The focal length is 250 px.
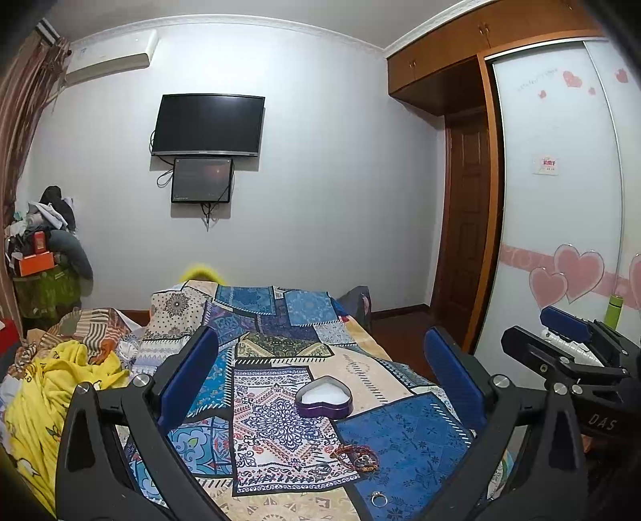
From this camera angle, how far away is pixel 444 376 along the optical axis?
88mm

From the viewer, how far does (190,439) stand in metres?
0.25

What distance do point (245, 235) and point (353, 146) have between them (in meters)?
1.06

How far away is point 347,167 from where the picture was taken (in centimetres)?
180.2

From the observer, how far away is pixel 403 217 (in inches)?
82.41

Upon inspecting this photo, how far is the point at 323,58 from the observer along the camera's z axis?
5.006ft

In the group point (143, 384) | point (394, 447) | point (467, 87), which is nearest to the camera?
point (143, 384)

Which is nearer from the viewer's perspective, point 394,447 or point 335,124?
point 394,447

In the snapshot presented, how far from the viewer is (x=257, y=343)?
0.59m

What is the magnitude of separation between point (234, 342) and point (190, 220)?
1.15 meters

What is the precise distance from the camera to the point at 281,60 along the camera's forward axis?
1.42 meters

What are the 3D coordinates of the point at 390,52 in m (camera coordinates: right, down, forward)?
(0.642, -1.917, 1.628)

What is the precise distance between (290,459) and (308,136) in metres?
1.81

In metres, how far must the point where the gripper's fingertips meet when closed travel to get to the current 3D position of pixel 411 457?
0.31

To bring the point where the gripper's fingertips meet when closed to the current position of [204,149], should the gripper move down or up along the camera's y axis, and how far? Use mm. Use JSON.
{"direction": "up", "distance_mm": 727}

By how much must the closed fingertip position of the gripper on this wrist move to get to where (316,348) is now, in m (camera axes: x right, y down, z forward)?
(-0.012, 0.200, 0.488)

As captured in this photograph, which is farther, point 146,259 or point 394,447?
point 146,259

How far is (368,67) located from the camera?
1.68m

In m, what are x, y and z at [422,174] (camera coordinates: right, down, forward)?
(0.960, -0.786, 2.095)

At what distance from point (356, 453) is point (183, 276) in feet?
5.22

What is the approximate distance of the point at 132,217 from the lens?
1288mm

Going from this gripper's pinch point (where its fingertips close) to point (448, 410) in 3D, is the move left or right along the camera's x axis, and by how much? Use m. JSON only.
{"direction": "right", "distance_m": 0.243}

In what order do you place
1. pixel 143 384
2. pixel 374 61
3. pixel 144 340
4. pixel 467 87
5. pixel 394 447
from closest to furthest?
pixel 143 384 < pixel 394 447 < pixel 144 340 < pixel 467 87 < pixel 374 61

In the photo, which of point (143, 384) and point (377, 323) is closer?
point (143, 384)

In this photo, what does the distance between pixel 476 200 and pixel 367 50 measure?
1.68m

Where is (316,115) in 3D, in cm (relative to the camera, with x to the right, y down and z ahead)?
(-3.5, -106.3, 162.2)

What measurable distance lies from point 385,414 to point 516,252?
3.694ft
